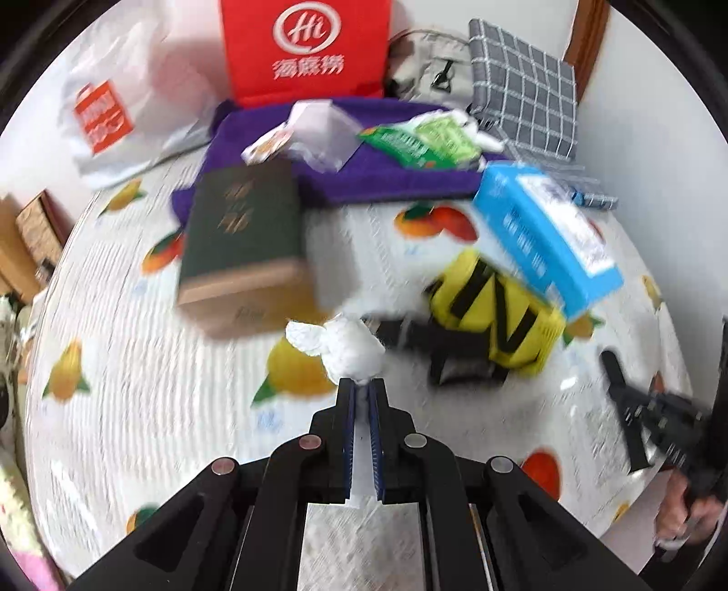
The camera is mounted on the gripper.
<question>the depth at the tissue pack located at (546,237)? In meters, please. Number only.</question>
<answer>0.181</answer>
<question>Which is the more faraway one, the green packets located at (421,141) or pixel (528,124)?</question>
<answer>pixel (528,124)</answer>
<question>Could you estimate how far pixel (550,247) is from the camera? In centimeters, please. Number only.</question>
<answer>18.0</answer>
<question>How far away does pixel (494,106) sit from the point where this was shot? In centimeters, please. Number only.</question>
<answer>28.5</answer>
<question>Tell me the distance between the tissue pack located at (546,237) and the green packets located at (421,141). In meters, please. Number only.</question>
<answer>0.181</answer>
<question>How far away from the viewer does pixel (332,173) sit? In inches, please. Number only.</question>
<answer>8.5</answer>
